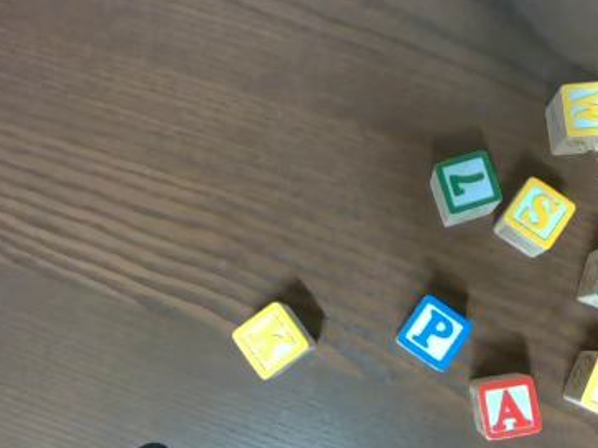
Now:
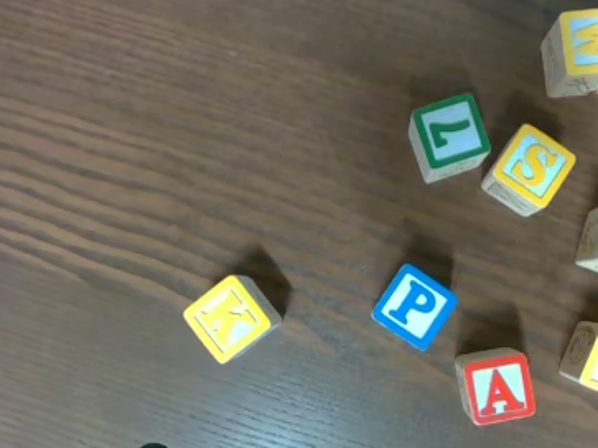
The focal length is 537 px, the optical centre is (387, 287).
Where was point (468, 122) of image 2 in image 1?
[482, 175]
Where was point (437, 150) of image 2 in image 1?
[455, 198]
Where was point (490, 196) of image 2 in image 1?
[501, 239]
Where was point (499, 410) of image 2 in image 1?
[509, 427]
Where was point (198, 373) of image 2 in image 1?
[239, 390]
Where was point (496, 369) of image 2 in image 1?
[506, 390]
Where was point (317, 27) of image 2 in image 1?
[352, 93]
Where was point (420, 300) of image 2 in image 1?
[440, 327]
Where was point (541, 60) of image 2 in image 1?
[545, 123]
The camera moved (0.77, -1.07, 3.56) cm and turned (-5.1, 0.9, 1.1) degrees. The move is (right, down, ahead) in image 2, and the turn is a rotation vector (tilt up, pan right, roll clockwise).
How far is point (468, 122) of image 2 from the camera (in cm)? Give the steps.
In image 1: (482, 175)
Lens distortion: small
Corrected for the turn = (482, 175) rotated by (5.1, -0.9, -1.1) degrees = (473, 123)
Parallax in x = 473 − 468 = 5 px, too small to triangulate
Depth ≈ 24.7 cm
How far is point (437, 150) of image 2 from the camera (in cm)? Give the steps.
In image 1: (455, 198)
Lens distortion: small
Corrected for the turn = (455, 198) rotated by (5.1, -0.9, -1.1) degrees = (445, 147)
Parallax in x = 445 − 437 = 8 px, too small to triangulate
Depth ≈ 24.7 cm
